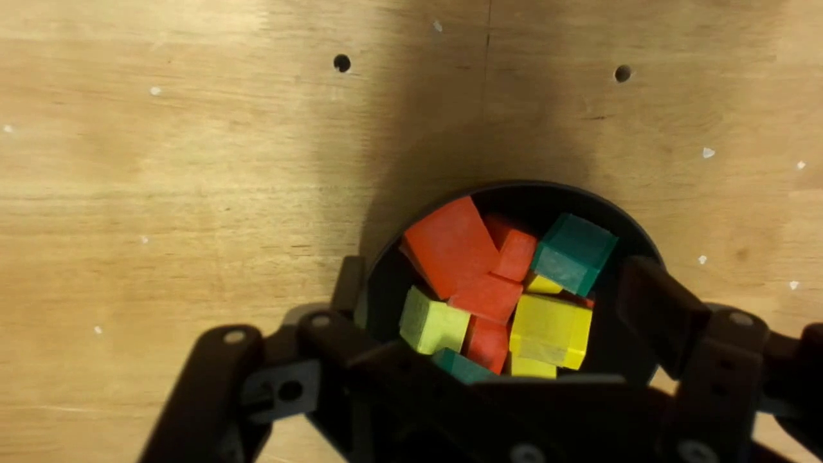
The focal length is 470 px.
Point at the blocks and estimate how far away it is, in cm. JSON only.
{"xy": [550, 328], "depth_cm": 26.6}
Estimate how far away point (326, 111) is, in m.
0.268
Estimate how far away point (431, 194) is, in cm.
28.8
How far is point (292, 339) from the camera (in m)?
0.112
